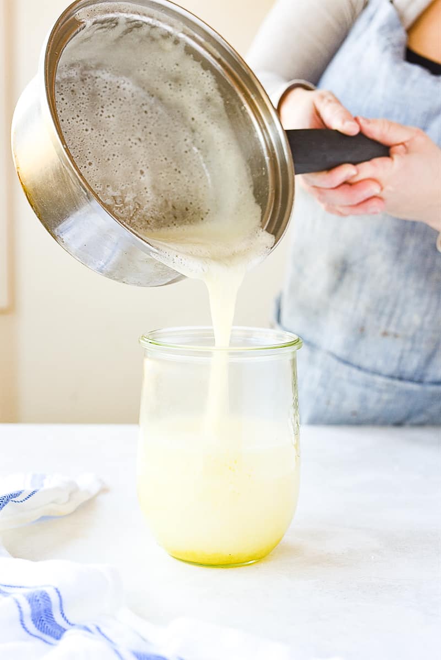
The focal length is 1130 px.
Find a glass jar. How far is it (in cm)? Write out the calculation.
Location: (218, 442)
Endpoints: (211, 329), (216, 565)
Span in pixels = √((216 - 211)² + (565 - 329)²) = 236 px
Actual span ≈ 14.8 cm
Depth = focal length · actual span / span in pixels = 1130 · 14.8 / 236 = 70.9 cm
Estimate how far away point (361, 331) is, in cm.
113.2
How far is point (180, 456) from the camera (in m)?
0.702
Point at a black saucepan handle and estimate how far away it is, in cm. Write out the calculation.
Location: (330, 149)
Endpoints: (292, 149), (388, 148)
Span in pixels = √((388 - 292)² + (149 - 148)²) = 96 px
Actual span ≈ 7.1 cm
Depth = focal length · actual span / span in pixels = 1130 · 7.1 / 96 = 83.6 cm
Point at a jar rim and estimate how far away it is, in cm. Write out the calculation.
Location: (237, 333)
Endpoints: (139, 340), (301, 341)
Span in pixels = √((301 - 139)² + (341 - 340)²) = 162 px
Actual span ≈ 10.8 cm
Depth = focal length · actual span / span in pixels = 1130 · 10.8 / 162 = 75.3 cm
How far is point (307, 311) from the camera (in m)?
1.169
